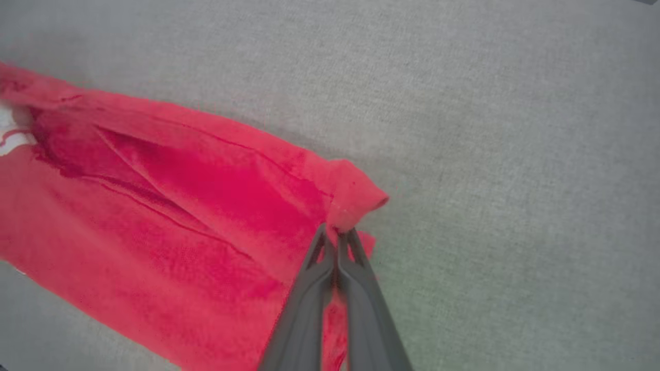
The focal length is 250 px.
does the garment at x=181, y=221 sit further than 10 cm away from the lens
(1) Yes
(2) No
1
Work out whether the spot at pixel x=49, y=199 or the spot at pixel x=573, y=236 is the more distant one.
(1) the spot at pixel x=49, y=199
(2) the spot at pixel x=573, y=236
1
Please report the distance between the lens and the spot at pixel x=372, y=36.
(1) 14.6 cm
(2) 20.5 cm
2
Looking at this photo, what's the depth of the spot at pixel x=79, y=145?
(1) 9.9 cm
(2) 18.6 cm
2
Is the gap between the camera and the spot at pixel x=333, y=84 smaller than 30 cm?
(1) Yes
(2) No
1
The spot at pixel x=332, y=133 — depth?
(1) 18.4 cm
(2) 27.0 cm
1
